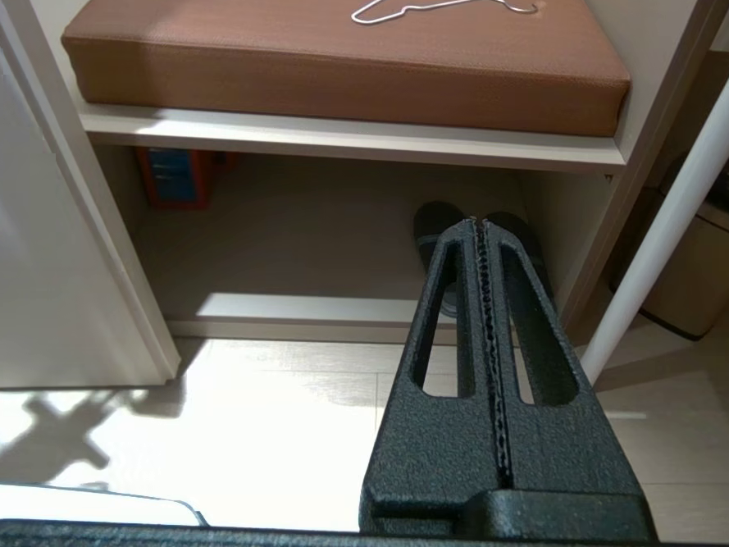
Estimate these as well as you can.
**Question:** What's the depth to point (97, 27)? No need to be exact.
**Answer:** 64 centimeters

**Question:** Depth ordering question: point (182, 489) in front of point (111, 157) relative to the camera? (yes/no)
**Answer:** Yes

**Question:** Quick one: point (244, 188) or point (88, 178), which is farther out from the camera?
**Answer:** Point (244, 188)

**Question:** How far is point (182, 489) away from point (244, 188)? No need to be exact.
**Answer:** 59 centimeters

